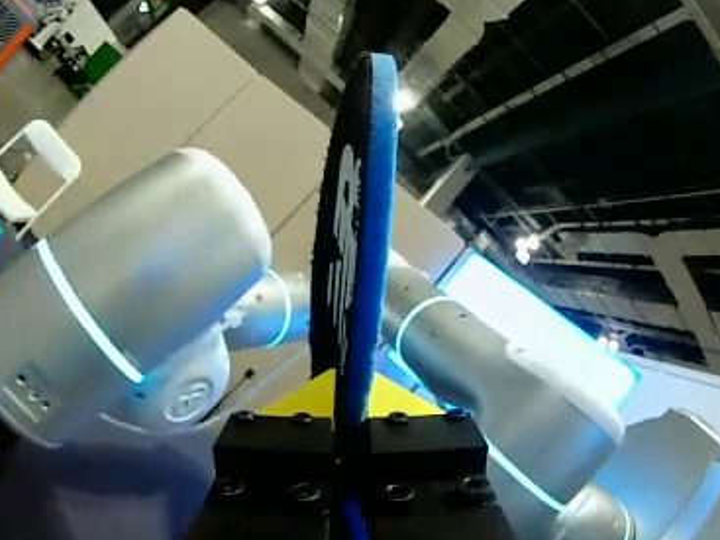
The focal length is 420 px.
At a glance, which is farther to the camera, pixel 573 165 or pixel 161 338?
pixel 573 165

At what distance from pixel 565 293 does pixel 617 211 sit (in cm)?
264.1

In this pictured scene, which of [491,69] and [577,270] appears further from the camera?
[577,270]

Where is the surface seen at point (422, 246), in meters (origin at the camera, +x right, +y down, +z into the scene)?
(0.327, -0.120, 2.148)

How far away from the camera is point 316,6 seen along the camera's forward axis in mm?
5962

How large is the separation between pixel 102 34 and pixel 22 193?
5.825m

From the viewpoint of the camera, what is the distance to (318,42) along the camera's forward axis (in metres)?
6.801

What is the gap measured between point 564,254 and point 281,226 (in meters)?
6.802

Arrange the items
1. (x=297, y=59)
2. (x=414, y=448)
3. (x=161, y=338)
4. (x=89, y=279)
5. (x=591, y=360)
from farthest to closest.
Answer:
(x=297, y=59), (x=591, y=360), (x=161, y=338), (x=89, y=279), (x=414, y=448)

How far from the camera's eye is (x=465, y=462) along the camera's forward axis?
7.8cm

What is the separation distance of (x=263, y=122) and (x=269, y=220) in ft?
1.840

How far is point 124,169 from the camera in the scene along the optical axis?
2.021 m

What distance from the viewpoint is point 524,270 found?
8.200 meters

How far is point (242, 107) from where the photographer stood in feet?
7.023

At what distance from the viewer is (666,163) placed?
13.394ft

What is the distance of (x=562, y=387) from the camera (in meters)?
0.295

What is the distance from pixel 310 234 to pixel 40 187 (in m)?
1.800

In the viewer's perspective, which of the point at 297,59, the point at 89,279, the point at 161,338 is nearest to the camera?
the point at 89,279

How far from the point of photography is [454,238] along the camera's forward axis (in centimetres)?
215.9

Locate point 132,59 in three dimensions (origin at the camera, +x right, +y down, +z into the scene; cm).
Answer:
(-140.4, -123.5, 201.4)

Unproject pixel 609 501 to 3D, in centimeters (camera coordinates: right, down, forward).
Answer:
(26.4, 26.1, 33.7)

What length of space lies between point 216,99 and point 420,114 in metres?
5.512

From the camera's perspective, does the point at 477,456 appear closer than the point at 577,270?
Yes
